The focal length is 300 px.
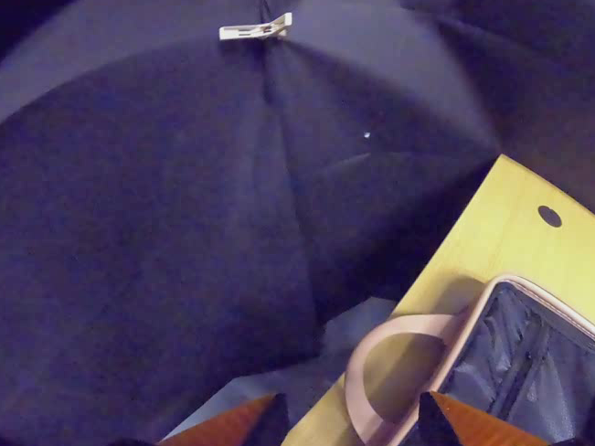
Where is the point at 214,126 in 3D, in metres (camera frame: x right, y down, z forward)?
(-0.119, -0.152, 0.376)

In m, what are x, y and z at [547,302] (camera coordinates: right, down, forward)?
(0.246, 0.081, 0.201)

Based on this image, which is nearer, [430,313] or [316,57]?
[430,313]

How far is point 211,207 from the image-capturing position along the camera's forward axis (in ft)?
1.40

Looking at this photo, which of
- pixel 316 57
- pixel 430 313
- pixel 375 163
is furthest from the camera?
pixel 375 163

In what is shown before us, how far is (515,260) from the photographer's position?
31.7cm

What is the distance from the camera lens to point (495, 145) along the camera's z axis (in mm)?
499

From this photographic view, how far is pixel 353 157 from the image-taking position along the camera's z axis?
529 millimetres

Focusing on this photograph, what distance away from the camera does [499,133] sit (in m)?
0.47

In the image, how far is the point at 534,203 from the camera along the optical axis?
398mm

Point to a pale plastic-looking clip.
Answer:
(256, 31)

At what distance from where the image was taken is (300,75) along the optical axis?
0.40 meters

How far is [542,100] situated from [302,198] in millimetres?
492

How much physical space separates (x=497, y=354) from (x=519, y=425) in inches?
3.35

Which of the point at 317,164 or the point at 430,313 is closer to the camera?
the point at 430,313

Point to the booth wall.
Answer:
(137, 252)

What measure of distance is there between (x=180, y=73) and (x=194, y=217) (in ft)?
0.77

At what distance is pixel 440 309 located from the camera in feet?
0.92

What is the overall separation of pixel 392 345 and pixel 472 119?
0.50 meters
